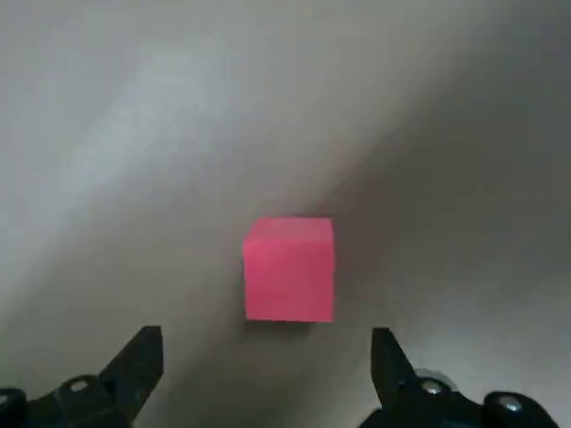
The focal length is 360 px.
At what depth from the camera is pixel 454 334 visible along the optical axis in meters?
0.297

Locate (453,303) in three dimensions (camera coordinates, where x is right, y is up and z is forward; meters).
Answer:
(0.139, -0.074, 0.291)

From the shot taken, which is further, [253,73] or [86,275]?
[86,275]

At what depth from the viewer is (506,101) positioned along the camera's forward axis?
0.821 ft

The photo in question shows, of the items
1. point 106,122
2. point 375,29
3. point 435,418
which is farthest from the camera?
point 106,122

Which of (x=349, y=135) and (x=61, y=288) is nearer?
(x=349, y=135)

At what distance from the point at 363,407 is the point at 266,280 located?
183 millimetres

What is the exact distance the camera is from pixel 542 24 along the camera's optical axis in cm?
23.7

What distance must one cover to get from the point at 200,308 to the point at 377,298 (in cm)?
15.4

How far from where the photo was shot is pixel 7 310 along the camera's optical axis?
336 millimetres

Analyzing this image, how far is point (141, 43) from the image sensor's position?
26.5cm

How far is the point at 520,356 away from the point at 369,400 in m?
0.134

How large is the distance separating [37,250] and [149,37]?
211 mm

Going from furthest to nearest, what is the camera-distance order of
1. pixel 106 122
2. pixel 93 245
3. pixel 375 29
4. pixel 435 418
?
pixel 93 245 → pixel 106 122 → pixel 375 29 → pixel 435 418

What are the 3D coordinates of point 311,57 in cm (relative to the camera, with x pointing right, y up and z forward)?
(1.9, 11.3, 25.6)

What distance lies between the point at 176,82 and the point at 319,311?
0.197 meters

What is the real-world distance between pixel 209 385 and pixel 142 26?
0.311 metres

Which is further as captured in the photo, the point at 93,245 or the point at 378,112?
the point at 93,245

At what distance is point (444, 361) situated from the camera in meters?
0.304

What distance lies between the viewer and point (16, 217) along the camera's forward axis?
31.1 cm

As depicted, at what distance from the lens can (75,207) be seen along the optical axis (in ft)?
0.994

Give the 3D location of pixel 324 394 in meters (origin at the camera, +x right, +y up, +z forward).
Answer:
(0.036, -0.167, 0.324)

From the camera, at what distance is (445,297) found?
0.290m
